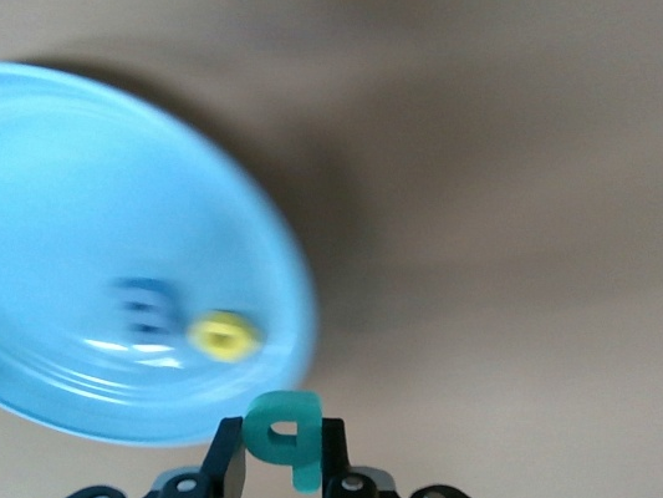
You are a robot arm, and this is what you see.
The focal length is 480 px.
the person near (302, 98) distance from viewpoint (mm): person not found
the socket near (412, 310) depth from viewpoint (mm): not in frame
line length the point at (575, 80) to the blue plate near (47, 182) (mm): 202
